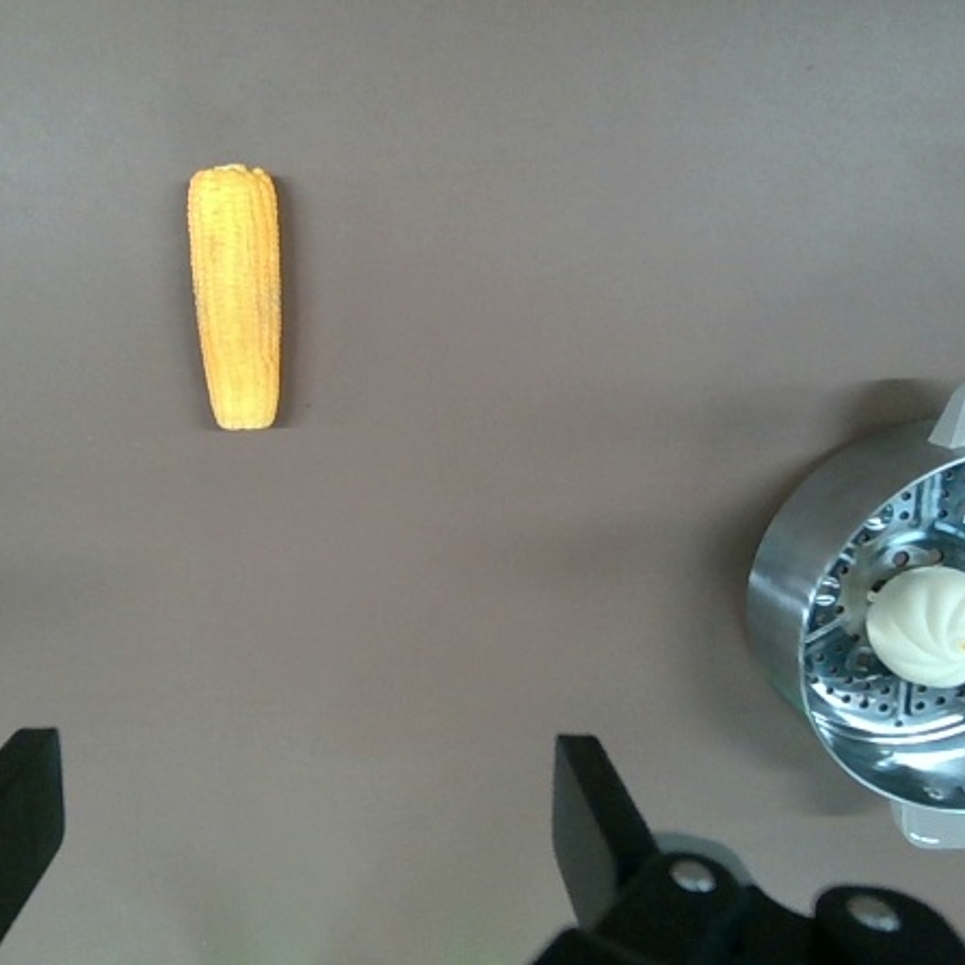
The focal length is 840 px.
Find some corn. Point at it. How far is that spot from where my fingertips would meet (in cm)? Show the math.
Where the fingertips would meet: pixel (316, 753), depth: about 16.4 cm
Corn: pixel (232, 208), depth: about 47.1 cm
Ahead = object depth - fingertip depth = 47.1 - 16.4 = 30.7 cm
Right of the fingertips: about -6.7 cm
Down from the fingertips: about -19.5 cm
Straight-line distance = sqrt(ahead^2 + right^2 + down^2) = sqrt(30.7^2 + (-6.7)^2 + (-19.5)^2) = 37.0 cm
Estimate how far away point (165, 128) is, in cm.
50.0
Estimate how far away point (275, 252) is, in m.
0.49
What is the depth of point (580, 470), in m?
0.55
